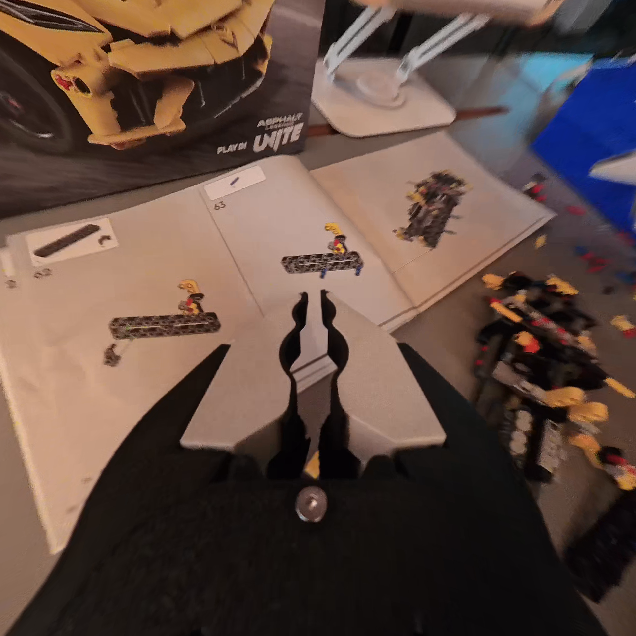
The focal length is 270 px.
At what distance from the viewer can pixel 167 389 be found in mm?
172

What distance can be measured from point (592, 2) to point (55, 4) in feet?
18.347

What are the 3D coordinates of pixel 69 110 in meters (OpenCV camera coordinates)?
(-0.159, -0.133, 0.171)

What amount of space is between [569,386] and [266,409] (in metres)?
0.281

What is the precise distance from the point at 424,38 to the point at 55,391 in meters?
3.298

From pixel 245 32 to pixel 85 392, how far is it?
10.46 inches

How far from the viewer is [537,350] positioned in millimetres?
223

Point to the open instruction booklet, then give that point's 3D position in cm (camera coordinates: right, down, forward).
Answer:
(155,362), at (-10.8, 2.9, 17.7)

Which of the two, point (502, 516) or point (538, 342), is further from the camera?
point (538, 342)

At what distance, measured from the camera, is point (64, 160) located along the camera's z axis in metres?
0.190

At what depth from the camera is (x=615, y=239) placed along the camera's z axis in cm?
36.8

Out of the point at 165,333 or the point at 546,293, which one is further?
the point at 546,293

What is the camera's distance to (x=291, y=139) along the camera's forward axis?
281 mm

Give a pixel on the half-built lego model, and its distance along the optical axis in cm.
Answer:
(537,364), 20.0 cm

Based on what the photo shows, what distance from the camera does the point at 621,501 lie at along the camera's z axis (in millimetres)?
191

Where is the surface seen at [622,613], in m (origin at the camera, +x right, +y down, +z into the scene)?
(0.199, 0.193, 0.174)

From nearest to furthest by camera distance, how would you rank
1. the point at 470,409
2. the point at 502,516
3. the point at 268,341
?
the point at 502,516, the point at 470,409, the point at 268,341

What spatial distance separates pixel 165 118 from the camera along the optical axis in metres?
0.203

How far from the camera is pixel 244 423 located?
6.8cm
